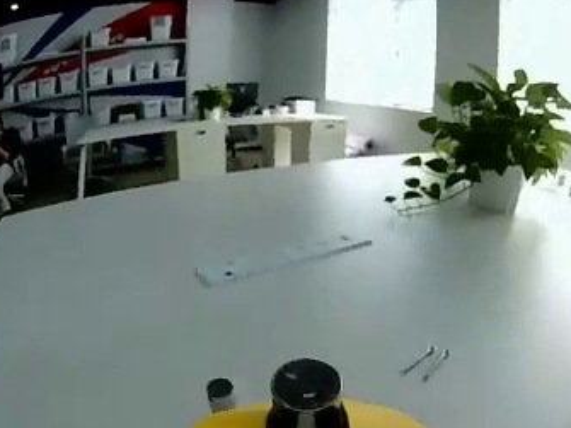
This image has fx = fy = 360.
> The point at (135, 103): how much farther than the point at (14, 321)? Answer in a sentence.
Taking the point at (14, 321) as the reference, the point at (135, 103) is farther away by 4426 millimetres.
> Would you say the point at (478, 241) or the shelves at (98, 84) is farther from the camera? Answer in a sentence.
Given the point at (478, 241) and the shelves at (98, 84), the farther one from the lens is the shelves at (98, 84).
> Give me the depth of the point at (343, 410). Answer in a sentence.
In camera coordinates, the point at (343, 410) has a depth of 96 millimetres.
> Measure how much further back the point at (5, 103) is relative to the point at (276, 294). Answer in a sentence.
Behind the point at (276, 294), at a greater camera distance, sits the point at (5, 103), by 3416 millimetres.
> What distance is the point at (181, 205) from the camera at? Answer in a sentence.
Relative to the camera, the point at (181, 205) sits at a depth of 817 millimetres.
